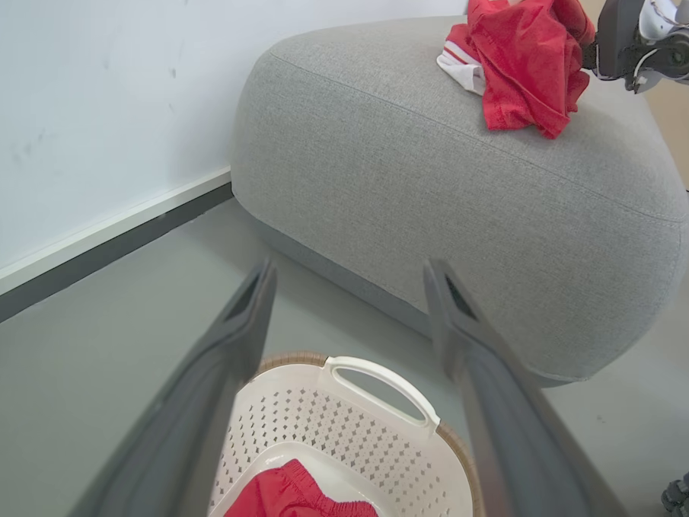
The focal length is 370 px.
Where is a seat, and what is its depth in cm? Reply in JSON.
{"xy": [430, 182], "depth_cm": 38.5}
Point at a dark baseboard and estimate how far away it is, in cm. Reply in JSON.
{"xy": [50, 273], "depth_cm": 46.4}
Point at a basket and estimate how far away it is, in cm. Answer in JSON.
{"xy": [346, 426], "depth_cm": 37.1}
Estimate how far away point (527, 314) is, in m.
0.395
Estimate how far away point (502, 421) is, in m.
0.076
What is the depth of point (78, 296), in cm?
48.9
